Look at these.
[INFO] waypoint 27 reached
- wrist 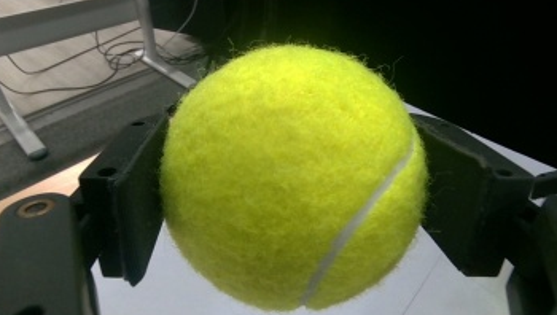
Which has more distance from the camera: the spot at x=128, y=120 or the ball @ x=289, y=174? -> the spot at x=128, y=120
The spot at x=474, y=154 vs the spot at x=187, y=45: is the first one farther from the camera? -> no
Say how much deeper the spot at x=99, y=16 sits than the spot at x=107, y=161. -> roughly 62.0 in
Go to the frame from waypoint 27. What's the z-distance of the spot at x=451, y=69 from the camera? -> roughly 43.7 in
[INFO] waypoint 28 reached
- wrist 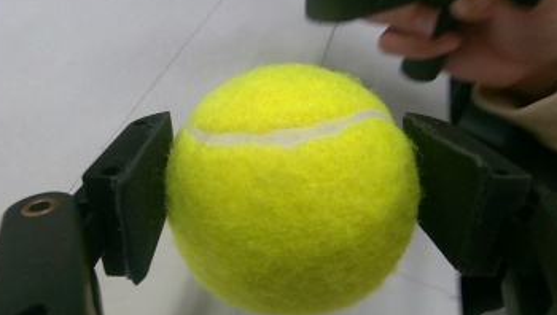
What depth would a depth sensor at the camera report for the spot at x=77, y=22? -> roughly 8.6 in
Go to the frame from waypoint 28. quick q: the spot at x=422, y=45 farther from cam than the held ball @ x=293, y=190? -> yes
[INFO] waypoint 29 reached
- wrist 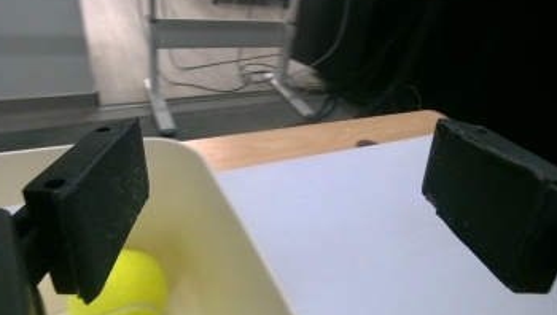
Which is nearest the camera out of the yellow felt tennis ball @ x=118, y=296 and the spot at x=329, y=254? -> the yellow felt tennis ball @ x=118, y=296
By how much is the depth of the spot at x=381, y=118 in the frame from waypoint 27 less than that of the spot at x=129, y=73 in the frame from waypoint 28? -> 5.7 in
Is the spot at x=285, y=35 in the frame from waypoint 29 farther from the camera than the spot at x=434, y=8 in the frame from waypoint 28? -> yes
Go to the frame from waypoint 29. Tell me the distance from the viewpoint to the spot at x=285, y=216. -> roughly 15.2 in
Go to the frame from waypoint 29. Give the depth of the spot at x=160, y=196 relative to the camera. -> roughly 9.6 in
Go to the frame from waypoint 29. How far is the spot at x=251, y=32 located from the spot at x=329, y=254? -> roughly 69.2 in
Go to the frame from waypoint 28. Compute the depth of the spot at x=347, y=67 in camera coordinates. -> roughly 10.9 in
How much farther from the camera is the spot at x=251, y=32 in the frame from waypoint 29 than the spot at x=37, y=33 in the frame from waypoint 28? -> 67.4 in
